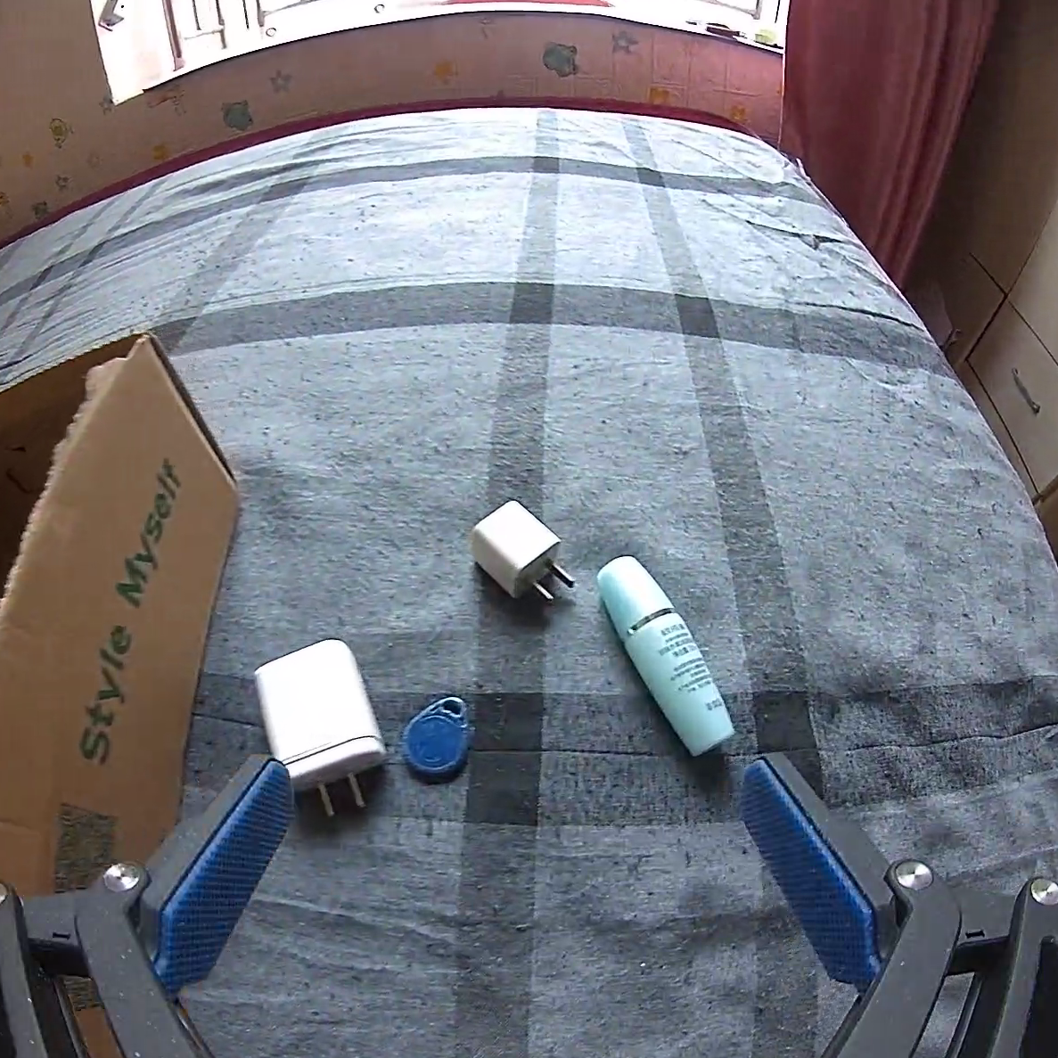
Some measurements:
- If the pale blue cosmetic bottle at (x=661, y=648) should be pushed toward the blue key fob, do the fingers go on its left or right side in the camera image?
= right
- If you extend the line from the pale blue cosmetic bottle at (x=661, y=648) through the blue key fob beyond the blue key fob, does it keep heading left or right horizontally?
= left
